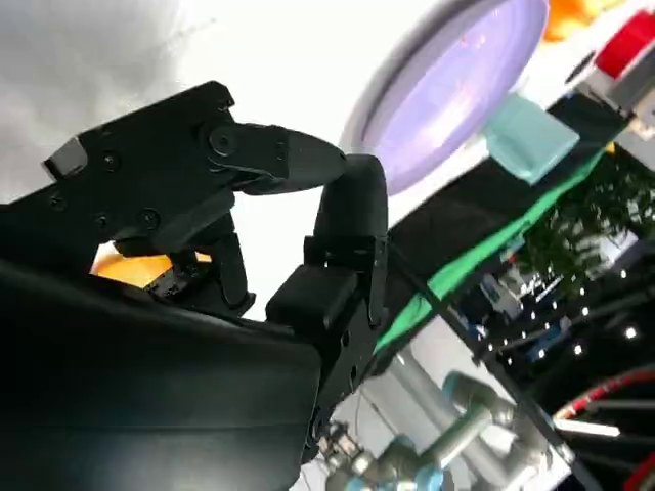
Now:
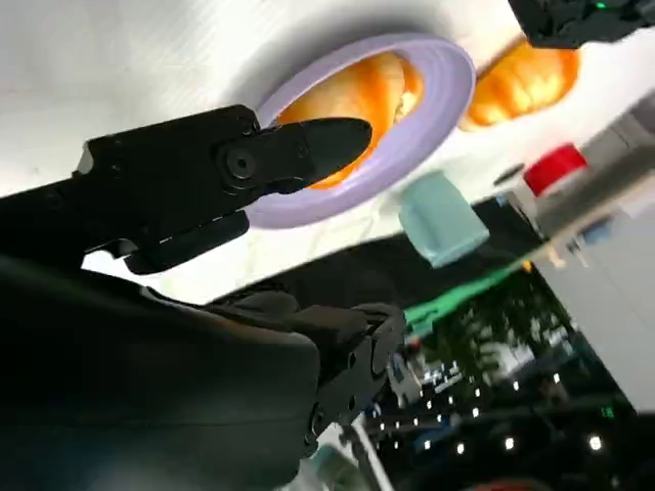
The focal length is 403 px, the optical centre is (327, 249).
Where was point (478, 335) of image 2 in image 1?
[570, 233]
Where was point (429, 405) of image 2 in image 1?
[533, 316]
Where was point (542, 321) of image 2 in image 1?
[641, 200]
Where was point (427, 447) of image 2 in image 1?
[541, 356]
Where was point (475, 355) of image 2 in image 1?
[571, 254]
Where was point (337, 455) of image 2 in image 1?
[465, 378]
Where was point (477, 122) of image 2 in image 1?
[550, 40]
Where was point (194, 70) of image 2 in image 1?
[336, 96]
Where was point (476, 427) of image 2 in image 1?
[589, 325]
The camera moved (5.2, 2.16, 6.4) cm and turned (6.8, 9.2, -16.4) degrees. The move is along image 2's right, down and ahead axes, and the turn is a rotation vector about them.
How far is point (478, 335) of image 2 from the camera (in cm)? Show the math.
Same point in image 1: (570, 233)
Lens distortion: small
Without the rotation = (570, 233) rotated by (-6.8, -9.2, 16.4) degrees = (480, 336)
Parallax in x = 480 − 478 = 2 px, too small to triangulate
Estimated depth ≈ 383.0 cm
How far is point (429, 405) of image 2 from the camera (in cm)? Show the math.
Same point in image 1: (533, 316)
Lens distortion: small
Without the rotation = (533, 316) rotated by (-6.8, -9.2, 16.4) degrees = (431, 406)
Parallax in x = 431 − 429 = 2 px, too small to triangulate
Estimated depth ≈ 450.3 cm
